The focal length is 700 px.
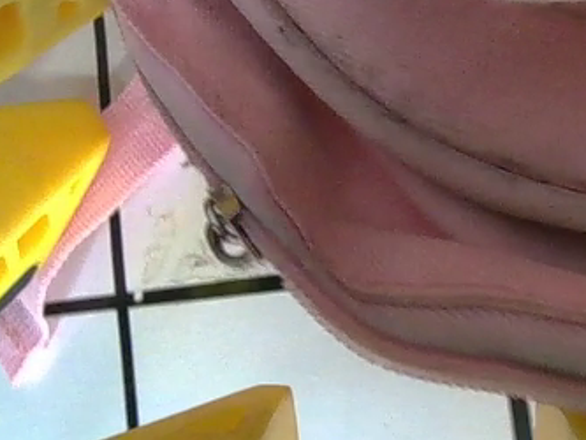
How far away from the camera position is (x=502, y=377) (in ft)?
0.256

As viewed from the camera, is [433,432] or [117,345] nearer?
[433,432]

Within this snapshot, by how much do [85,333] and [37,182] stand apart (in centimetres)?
5.0

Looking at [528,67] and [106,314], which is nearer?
[528,67]

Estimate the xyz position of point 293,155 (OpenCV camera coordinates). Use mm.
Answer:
(0, -9, 102)

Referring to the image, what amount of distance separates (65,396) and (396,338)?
13.4 centimetres

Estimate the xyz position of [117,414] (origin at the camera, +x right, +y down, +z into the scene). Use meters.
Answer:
(-0.043, 0.048, 0.186)

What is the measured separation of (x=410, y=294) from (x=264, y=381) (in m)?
0.083

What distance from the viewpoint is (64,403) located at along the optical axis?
0.196 meters

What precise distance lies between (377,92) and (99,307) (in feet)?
0.387

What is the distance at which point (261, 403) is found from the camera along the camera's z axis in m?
0.087

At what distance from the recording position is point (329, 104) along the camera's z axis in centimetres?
10.2

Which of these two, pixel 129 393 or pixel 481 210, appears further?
pixel 129 393

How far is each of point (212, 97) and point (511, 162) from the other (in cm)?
4.5

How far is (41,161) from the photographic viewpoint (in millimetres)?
162

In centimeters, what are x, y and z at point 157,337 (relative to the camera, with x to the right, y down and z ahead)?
(-3.2, 2.8, 17.8)

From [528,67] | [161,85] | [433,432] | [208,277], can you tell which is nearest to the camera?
[528,67]

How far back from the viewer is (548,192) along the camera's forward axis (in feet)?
0.272

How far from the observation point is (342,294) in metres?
0.092

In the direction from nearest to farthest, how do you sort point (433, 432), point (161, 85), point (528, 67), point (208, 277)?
point (528, 67) → point (161, 85) → point (433, 432) → point (208, 277)

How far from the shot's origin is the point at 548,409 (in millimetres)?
83

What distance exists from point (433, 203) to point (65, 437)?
0.462 ft

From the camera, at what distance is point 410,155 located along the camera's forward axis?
95mm
